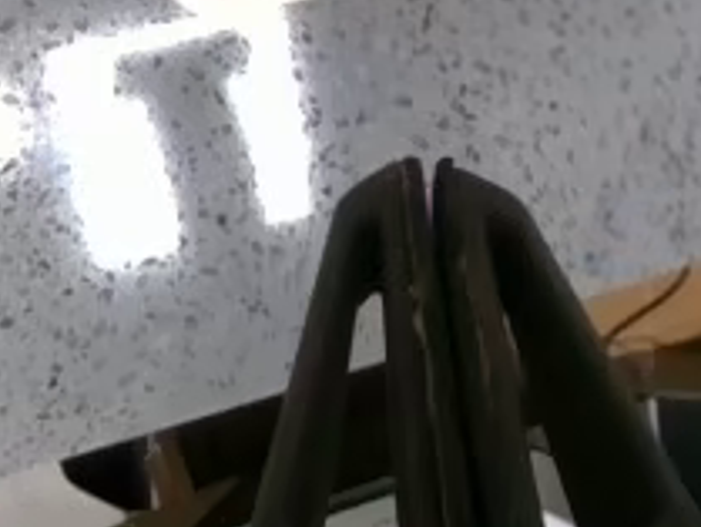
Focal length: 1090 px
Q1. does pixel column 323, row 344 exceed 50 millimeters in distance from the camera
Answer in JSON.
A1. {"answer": true}

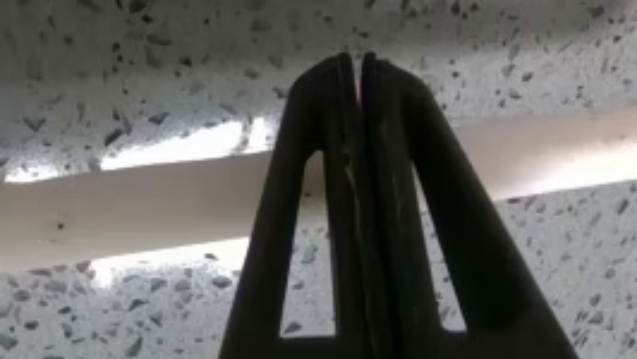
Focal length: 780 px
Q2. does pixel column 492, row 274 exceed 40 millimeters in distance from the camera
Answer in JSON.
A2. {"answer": true}

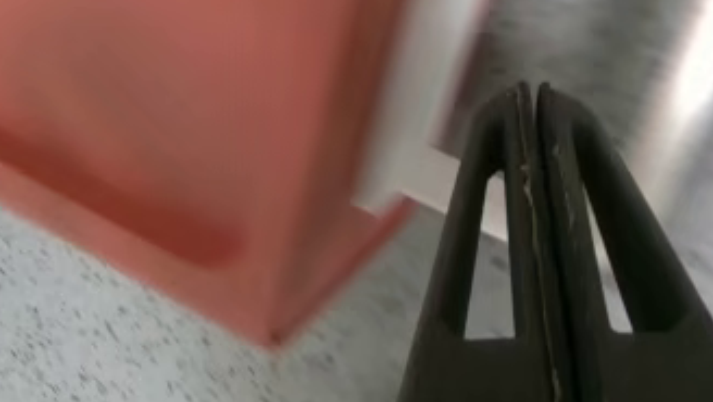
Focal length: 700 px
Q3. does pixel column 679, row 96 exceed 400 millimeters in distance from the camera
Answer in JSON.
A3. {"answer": false}

